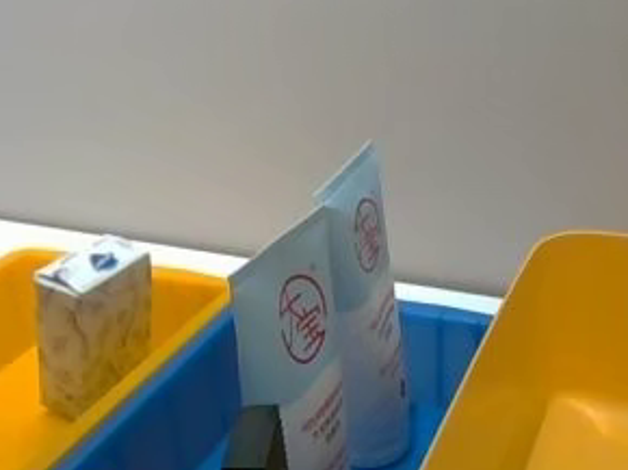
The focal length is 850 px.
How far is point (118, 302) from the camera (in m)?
0.477
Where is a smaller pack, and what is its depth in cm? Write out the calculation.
Pixel: (92, 323)
Edges: (35, 328), (150, 328)
Size in the image = 150 − 35 = 115 px
Actual size ≈ 6.5 cm
Distance from the camera = focal length × actual size ÷ size in the image = 850 × 6.5 ÷ 115 = 48.0 cm
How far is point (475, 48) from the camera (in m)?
0.540
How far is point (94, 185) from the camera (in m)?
0.711
